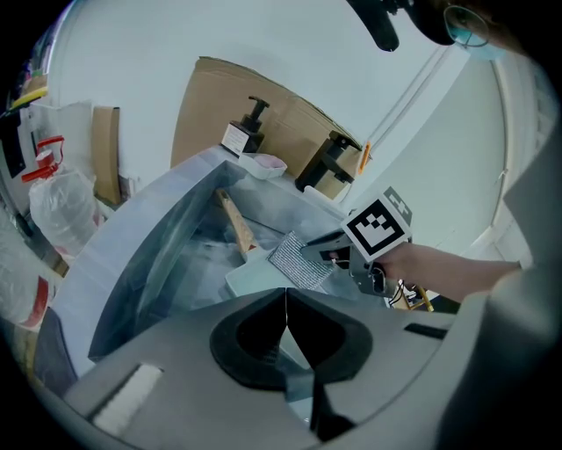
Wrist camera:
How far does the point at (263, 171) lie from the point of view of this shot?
26.8 centimetres
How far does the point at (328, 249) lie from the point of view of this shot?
21.1 centimetres
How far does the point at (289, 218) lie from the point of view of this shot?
36.5 centimetres
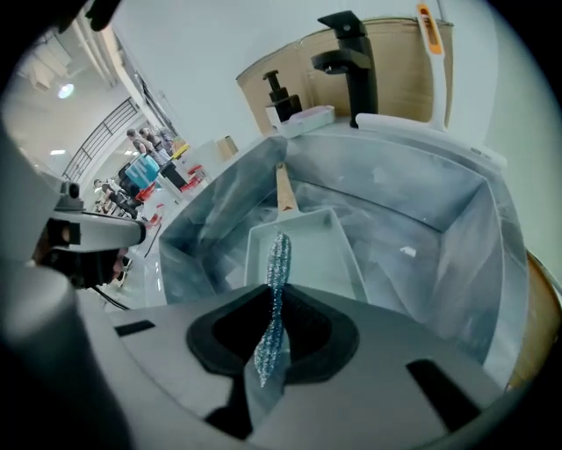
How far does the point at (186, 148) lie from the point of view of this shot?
150.4 centimetres
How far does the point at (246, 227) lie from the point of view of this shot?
32.0 centimetres
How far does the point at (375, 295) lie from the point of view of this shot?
15.3 centimetres
